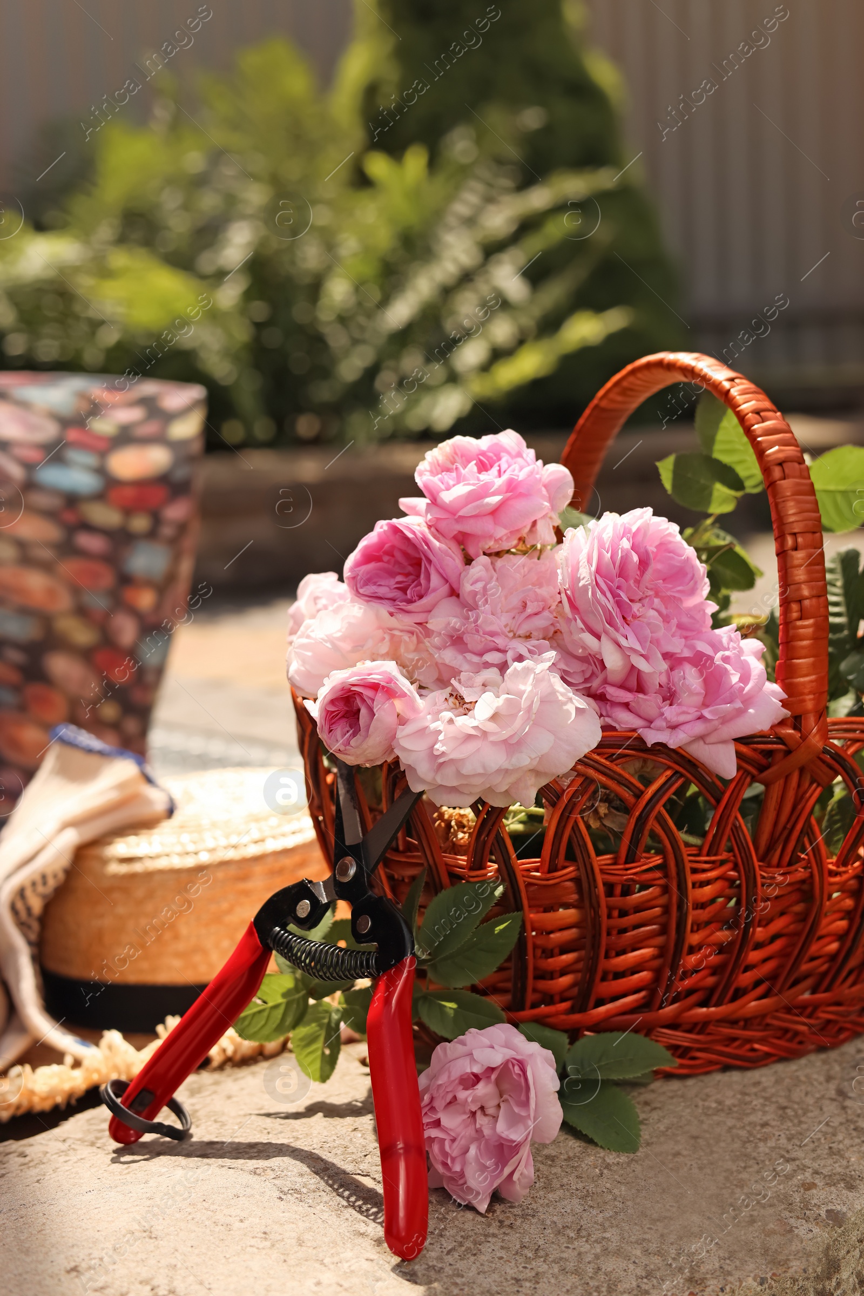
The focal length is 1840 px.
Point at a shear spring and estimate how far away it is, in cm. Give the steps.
Pixel: (324, 958)
Edges: (270, 943), (377, 972)
Apparent size = sqrt((377 - 270)^2 + (972 - 943)^2) = 111 px
Real size ≈ 4.3 cm
Depth = focal length * real size / apparent size = 1840 * 4.3 / 111 = 71.3 cm
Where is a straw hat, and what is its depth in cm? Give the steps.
Pixel: (170, 901)
Edges: (48, 1010), (302, 810)
Apparent size = sqrt((302 - 48)^2 + (1010 - 810)^2) = 323 px
Real size ≈ 16.8 cm
Depth = focal length * real size / apparent size = 1840 * 16.8 / 323 = 95.7 cm
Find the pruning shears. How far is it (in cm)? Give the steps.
Pixel: (323, 967)
Edges: (350, 773), (393, 1251)
Apparent size = sqrt((393 - 350)^2 + (1251 - 773)^2) = 480 px
Real size ≈ 18.7 cm
Depth = focal length * real size / apparent size = 1840 * 18.7 / 480 = 71.7 cm
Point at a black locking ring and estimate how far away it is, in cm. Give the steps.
Pixel: (137, 1120)
Edges: (99, 1092), (188, 1131)
Apparent size = sqrt((188 - 99)^2 + (1131 - 1092)^2) = 97 px
Real size ≈ 4.1 cm
Depth = focal length * real size / apparent size = 1840 * 4.1 / 97 = 77.8 cm
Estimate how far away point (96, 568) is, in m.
1.21
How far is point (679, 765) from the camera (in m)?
0.73
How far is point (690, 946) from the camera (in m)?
0.77
